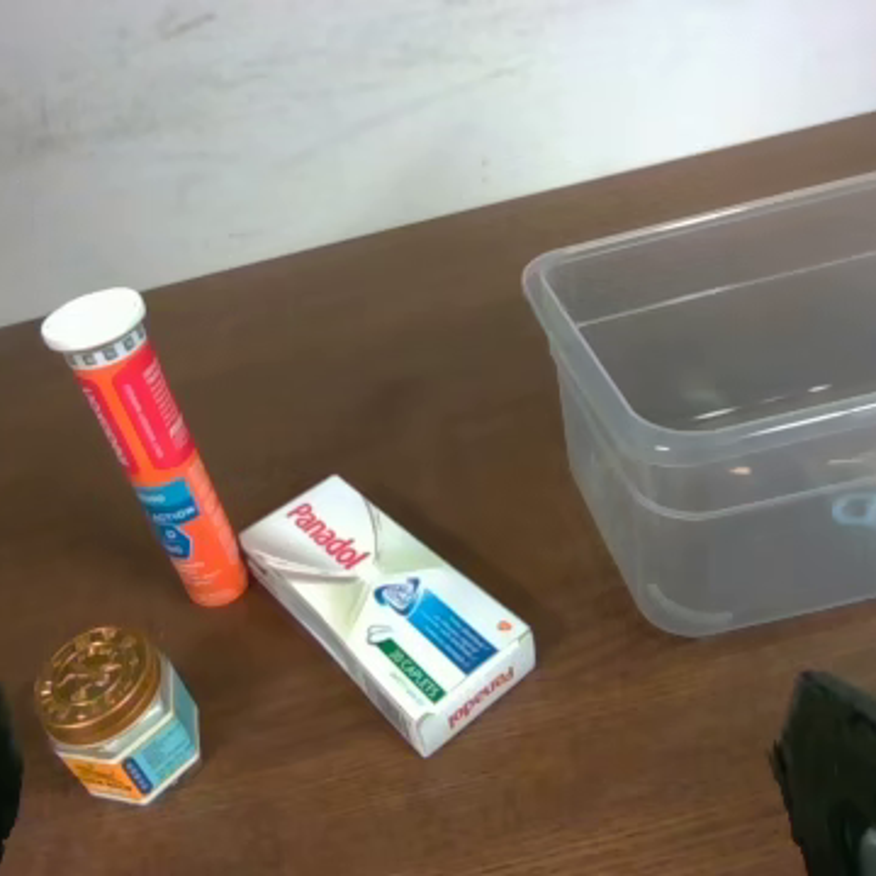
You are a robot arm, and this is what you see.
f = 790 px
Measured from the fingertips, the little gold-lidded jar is 0.18 m away.
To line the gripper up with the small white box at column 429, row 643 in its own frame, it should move 0.01 m right and 0.11 m down.
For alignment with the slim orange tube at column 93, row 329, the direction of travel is left.
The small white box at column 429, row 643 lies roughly 0.18 m from the fingertips.
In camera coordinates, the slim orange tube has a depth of 0.26 m.
